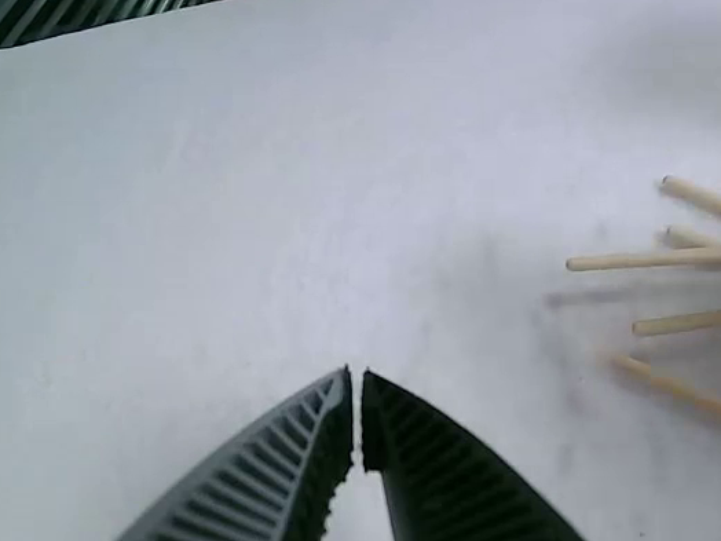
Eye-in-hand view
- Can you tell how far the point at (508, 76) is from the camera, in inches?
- 11.7 in
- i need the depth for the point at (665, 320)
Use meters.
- 0.206 m
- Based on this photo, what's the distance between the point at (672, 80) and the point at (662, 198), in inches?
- 2.6 in
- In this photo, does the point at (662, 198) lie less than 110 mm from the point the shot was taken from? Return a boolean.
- false
